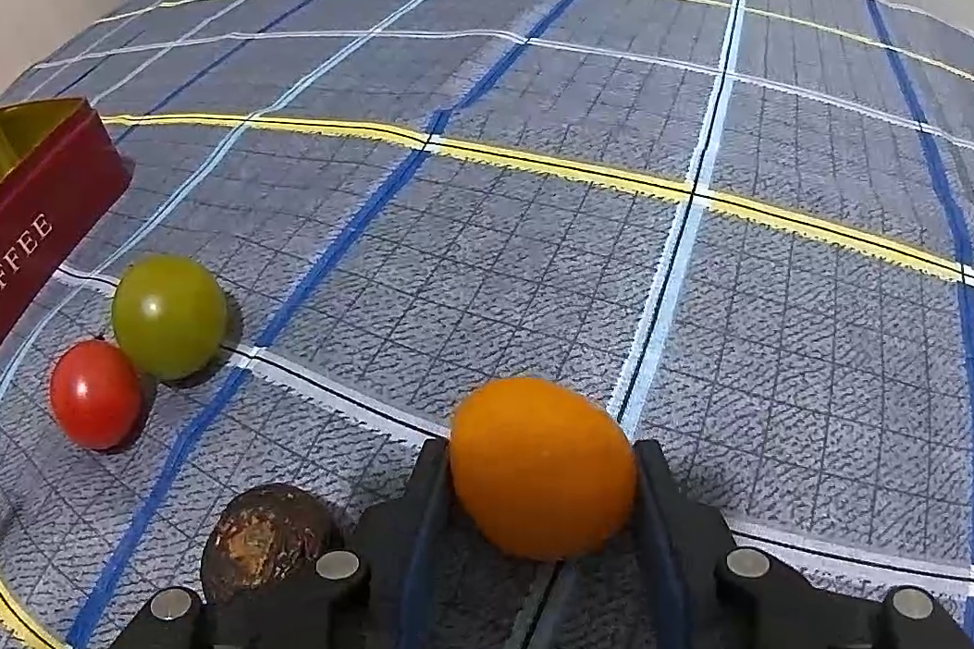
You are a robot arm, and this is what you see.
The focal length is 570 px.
Ignore everything else; how wide is the orange fruit at pixel column 539, row 460? Use a full sentence.
Answer:
The physical width of the orange fruit at pixel column 539, row 460 comes out to 3.5 cm.
Estimate, in the real 3D scene, the distance from the green ball-shaped fruit at pixel column 169, row 311 to the orange fruit at pixel column 539, row 460. Use a full sentence.
Answer:
The estimated distance from the orange fruit at pixel column 539, row 460 to the green ball-shaped fruit at pixel column 169, row 311 is 10.9 cm.
Does the orange fruit at pixel column 539, row 460 or the green ball-shaped fruit at pixel column 169, row 311 sit farther from the camera? Use a full sentence.
Answer:
Of the orange fruit at pixel column 539, row 460 and the green ball-shaped fruit at pixel column 169, row 311, the camera is farther from the green ball-shaped fruit.
